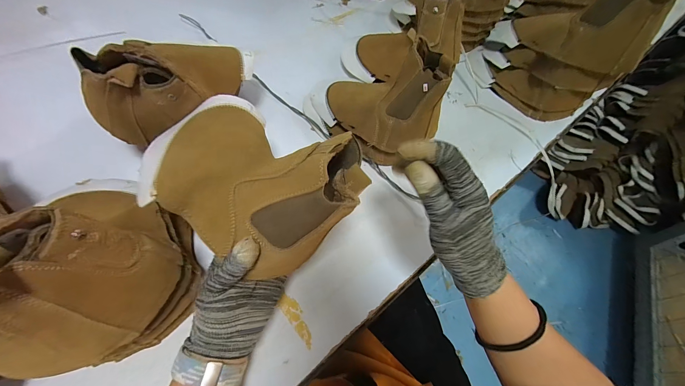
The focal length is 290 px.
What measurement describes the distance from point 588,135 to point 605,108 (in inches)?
5.23

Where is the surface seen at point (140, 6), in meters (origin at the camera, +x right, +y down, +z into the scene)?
(-0.543, -0.501, 0.782)

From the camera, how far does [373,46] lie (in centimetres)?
60.6

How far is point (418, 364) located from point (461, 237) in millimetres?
359

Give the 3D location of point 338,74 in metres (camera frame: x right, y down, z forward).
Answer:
(-0.009, -0.259, 0.636)

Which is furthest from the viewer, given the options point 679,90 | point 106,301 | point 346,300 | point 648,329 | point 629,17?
point 679,90

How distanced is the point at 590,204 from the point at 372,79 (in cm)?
134.8

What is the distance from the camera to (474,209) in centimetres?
25.8

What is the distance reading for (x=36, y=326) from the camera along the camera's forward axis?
212 millimetres

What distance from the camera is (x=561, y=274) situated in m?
1.26

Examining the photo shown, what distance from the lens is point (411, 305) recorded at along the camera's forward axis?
0.55 meters

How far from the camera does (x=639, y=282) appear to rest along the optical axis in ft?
3.58

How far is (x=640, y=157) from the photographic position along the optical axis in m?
1.27

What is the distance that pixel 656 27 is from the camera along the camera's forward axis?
0.45m

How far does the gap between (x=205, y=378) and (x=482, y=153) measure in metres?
0.52

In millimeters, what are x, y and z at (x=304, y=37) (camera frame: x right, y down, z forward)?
(-94, -378, 710)

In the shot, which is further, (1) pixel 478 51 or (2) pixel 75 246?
(1) pixel 478 51

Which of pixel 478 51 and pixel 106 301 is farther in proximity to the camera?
pixel 478 51

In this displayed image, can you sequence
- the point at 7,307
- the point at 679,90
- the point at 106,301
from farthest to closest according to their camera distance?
the point at 679,90 → the point at 106,301 → the point at 7,307

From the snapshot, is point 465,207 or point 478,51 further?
point 478,51

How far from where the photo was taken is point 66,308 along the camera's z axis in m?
0.22

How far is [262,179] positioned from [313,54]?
1.653ft

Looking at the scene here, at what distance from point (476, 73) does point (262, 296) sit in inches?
24.84
